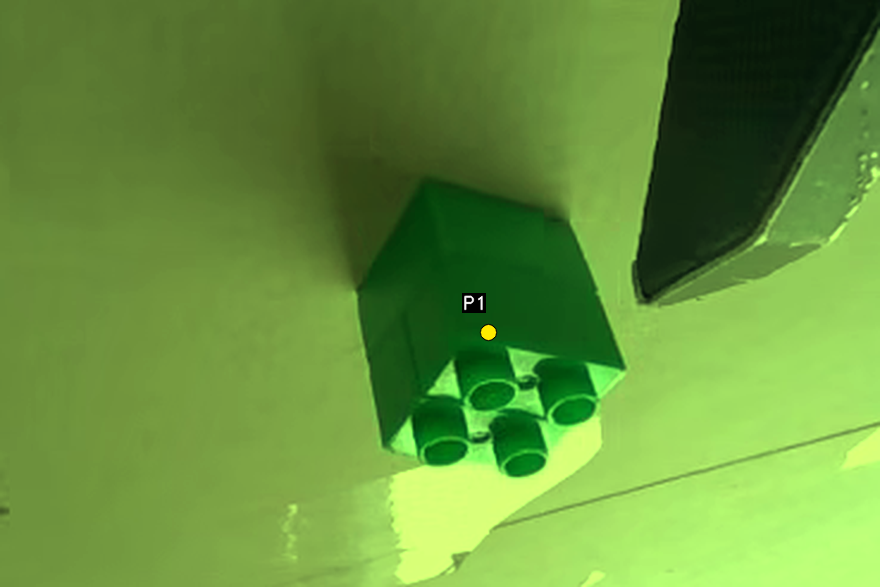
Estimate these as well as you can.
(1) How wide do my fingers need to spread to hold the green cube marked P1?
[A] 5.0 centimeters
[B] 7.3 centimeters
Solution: [A] 5.0 centimeters
